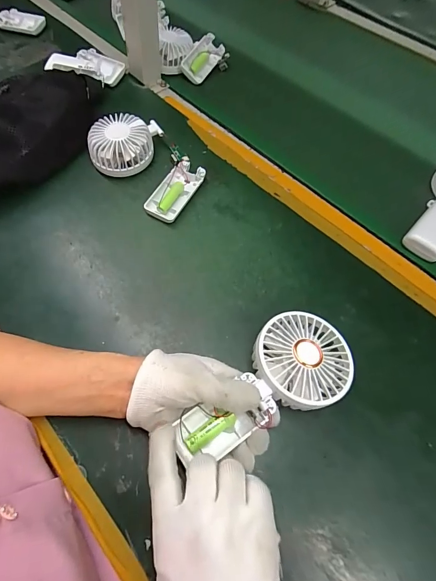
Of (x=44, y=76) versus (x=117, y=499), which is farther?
(x=44, y=76)

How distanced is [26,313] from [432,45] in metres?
0.815

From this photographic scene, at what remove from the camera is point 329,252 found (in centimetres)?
44.1

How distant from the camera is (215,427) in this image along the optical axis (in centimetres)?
31.2

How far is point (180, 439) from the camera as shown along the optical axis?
309 mm

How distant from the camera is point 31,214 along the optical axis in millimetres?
415

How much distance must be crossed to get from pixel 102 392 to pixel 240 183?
318 mm

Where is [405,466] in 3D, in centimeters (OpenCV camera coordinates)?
(16.4, 15.6, 34.4)

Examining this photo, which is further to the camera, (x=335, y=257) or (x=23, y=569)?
(x=335, y=257)

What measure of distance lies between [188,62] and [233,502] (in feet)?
1.991

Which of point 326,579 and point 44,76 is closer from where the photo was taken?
point 326,579

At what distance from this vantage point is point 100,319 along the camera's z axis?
379 mm

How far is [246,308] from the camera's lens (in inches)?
15.55

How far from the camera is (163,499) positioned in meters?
0.245

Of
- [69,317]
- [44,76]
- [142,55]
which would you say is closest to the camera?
[69,317]

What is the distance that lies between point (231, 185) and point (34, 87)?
0.952 ft

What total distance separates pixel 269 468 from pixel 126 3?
0.627 m

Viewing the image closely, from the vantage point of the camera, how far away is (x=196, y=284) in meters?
0.400

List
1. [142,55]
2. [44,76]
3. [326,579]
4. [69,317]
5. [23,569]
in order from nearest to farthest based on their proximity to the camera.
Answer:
[23,569] → [326,579] → [69,317] → [44,76] → [142,55]

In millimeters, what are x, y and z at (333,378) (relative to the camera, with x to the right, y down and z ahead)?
(99, 76, 327)

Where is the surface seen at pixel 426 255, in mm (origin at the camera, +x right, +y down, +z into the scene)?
(244, -46, 438)

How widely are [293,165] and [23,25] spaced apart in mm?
562

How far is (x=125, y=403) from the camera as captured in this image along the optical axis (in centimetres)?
30.0
